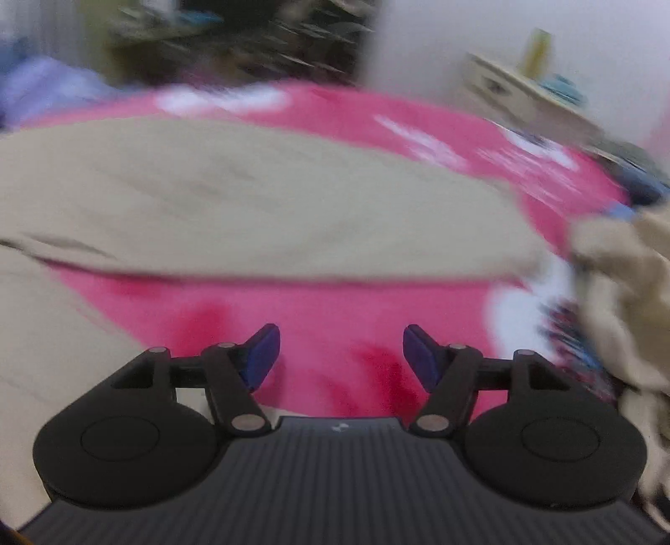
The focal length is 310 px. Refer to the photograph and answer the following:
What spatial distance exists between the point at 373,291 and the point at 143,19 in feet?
6.757

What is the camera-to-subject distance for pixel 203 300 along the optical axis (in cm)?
21.5

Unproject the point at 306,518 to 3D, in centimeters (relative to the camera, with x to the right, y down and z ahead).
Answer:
(-0.5, 3.8, 3.3)

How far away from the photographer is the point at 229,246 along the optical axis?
24.4 centimetres

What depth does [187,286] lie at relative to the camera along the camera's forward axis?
21.9cm

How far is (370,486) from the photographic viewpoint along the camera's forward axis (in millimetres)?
39

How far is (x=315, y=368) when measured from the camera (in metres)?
0.193

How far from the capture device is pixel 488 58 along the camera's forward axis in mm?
1118

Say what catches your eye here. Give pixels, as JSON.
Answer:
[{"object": "bunched beige cloth", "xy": [624, 268]}]

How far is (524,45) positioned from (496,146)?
1170mm

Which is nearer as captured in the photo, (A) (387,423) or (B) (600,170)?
(A) (387,423)

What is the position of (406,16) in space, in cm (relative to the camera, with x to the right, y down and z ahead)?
(29.3, -103.9, 105.1)

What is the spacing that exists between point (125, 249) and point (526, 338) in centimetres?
35.2

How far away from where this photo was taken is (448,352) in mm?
95

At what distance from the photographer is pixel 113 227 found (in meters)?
0.220

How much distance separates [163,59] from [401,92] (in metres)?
1.651

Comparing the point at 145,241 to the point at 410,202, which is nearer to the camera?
the point at 145,241

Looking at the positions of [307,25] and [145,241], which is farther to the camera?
[307,25]
